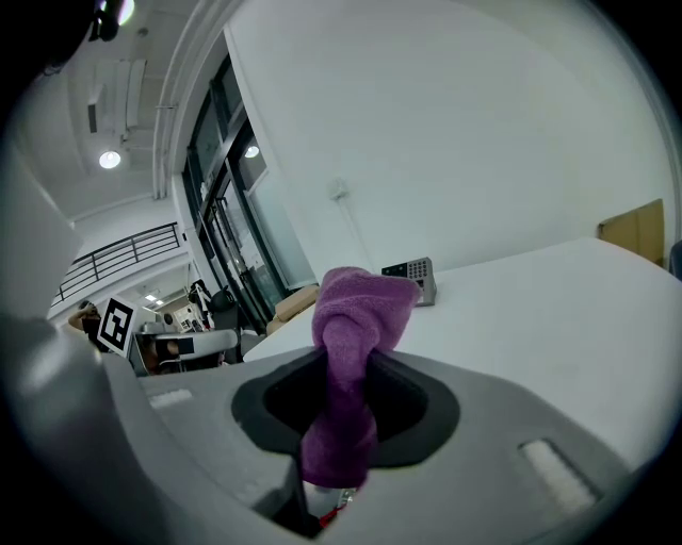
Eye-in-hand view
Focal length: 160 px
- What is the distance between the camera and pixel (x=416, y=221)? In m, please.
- 0.62m.
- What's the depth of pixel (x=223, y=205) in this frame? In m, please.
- 2.05m.
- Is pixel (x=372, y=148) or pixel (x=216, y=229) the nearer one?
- Pixel (x=372, y=148).
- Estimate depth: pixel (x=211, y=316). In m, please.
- 2.72m.
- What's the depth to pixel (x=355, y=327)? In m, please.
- 0.10m.
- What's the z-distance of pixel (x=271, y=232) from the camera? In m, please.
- 1.65m.
